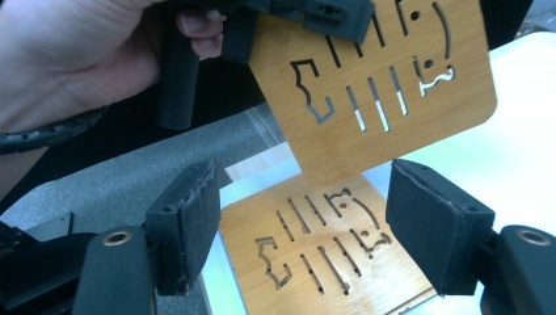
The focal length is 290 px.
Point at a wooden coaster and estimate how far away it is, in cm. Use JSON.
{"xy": [371, 100], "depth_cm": 19.5}
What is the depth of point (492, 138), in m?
0.284
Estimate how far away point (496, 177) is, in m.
0.252
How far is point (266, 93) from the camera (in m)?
0.195
